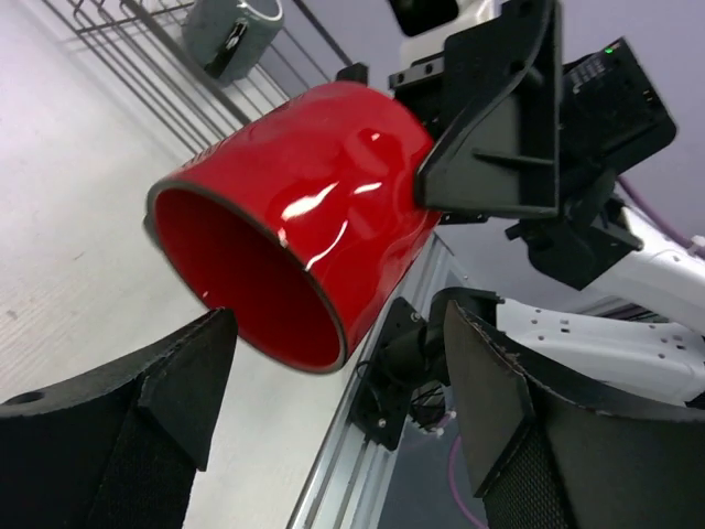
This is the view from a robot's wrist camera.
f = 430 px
(1) In the real world, how wide is the red mug? Use cm.
Solution: 11.2
(2) Please report the distance between the lens and the red mug. Use cm.
Solution: 12.4
